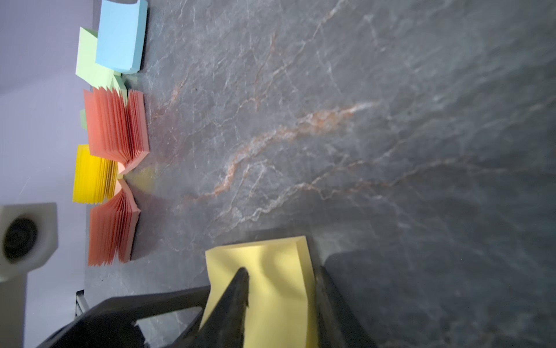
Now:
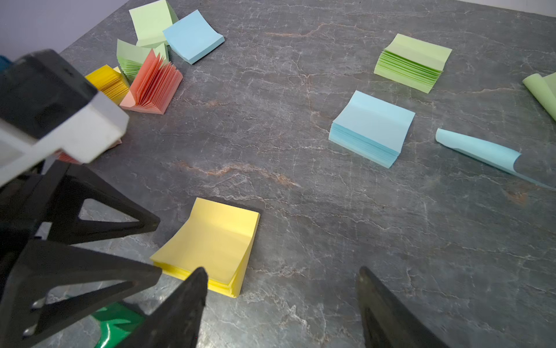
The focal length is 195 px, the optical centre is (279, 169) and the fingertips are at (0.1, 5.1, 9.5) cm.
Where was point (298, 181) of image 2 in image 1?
[359, 97]
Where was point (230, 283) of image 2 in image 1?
out of view
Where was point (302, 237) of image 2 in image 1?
[456, 225]
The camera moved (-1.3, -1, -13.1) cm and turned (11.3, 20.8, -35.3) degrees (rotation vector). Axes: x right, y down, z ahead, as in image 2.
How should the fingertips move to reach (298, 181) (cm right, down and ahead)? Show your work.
Match in image 1: (359, 97)
Lens distortion: small
Without the rotation = (359, 97) rotated by (-11.3, -20.8, 35.3) degrees = (299, 173)
Shift in y = 173 - 181 = -8 px, too small to triangulate
Depth ≈ 23.1 cm
Right of the camera = (x - centre x) × depth / focal length = (298 - 279) × 23.1 / 195 = 2.3 cm
Down from the camera = (y - centre y) × depth / focal length = (181 - 169) × 23.1 / 195 = 1.4 cm
From the fingertips = (right, down, depth) - fingertips = (2.3, 1.4, 23.1) - (0.1, 5.1, 9.5) = (2.2, -3.7, 13.6) cm
Between the fingers? no
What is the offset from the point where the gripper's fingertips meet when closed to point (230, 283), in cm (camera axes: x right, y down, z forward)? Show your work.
Match in image 1: out of view, so can't triangulate
Depth ≈ 16.4 cm
Right of the camera ≈ -4.1 cm
Down from the camera ≈ 9.0 cm
From the fingertips = (right, down, depth) - fingertips = (-4.1, 9.0, 16.4) - (0.1, 5.1, 9.5) = (-4.2, 3.9, 6.9) cm
Between the fingers? no
